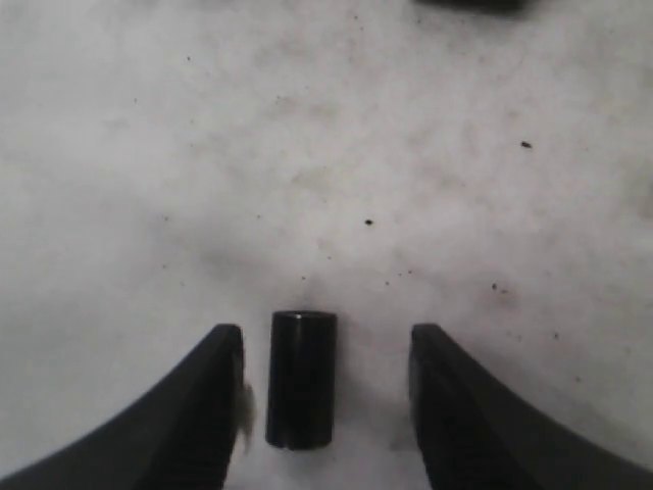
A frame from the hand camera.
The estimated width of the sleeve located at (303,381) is 17 mm.
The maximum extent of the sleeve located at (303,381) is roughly 35 mm.
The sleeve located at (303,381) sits 128 mm from the camera.
